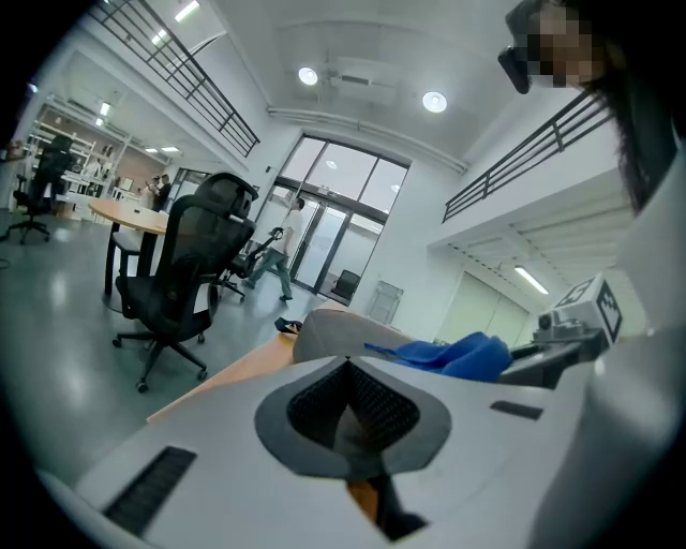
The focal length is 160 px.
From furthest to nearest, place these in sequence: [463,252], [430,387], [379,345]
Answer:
[463,252], [379,345], [430,387]

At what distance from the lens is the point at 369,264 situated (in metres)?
3.861

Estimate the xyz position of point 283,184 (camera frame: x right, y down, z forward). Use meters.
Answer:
(-1.868, -2.734, 4.344)

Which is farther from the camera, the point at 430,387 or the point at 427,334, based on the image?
the point at 427,334

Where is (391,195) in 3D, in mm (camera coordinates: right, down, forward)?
(1269, -2203, 4115)

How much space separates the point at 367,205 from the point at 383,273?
191.0 centimetres

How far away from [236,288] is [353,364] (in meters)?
2.467

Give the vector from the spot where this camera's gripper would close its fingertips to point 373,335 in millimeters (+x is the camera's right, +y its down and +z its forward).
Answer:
(38, 45, 146)

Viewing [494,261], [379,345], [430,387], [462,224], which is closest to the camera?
[430,387]

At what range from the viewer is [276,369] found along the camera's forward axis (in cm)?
27.2

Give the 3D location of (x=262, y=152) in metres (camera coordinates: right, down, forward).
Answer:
(-2.637, -3.887, 4.072)

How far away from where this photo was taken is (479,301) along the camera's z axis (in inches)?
146.84

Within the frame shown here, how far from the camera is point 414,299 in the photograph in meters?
3.764

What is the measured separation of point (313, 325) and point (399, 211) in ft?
13.660

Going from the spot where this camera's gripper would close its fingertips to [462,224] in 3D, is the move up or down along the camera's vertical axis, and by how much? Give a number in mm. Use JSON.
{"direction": "up", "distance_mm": 959}

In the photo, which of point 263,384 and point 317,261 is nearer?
point 263,384

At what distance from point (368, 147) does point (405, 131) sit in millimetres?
1188

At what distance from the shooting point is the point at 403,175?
4.092 meters

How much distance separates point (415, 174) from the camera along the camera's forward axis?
3.767 meters

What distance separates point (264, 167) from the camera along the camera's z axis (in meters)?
4.068

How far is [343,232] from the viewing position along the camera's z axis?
4221 mm

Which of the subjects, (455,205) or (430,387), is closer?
(430,387)

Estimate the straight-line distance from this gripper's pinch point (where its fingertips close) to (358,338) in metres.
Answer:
0.137

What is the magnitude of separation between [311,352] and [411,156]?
5.276 meters

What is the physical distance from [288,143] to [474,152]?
5174 millimetres

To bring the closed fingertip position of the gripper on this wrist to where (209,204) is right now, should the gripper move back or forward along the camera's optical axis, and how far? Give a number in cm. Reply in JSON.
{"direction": "forward", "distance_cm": 38.9}

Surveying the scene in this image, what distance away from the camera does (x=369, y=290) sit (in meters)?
3.841
